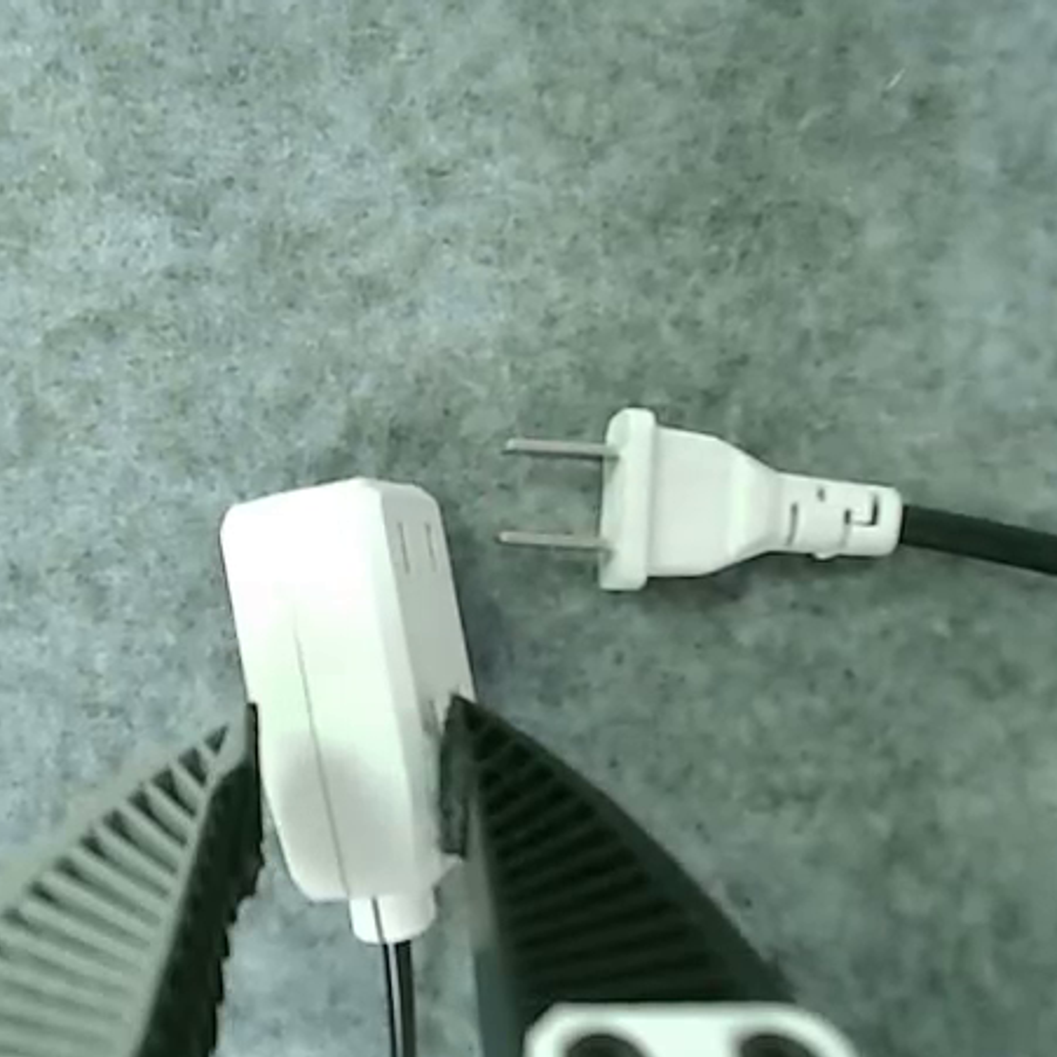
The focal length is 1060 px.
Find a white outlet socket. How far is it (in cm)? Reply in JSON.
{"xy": [341, 633], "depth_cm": 12.6}
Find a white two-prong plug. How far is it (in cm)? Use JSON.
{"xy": [687, 500], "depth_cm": 13.9}
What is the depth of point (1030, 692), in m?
0.147
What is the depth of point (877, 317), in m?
0.150
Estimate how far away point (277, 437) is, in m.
0.154
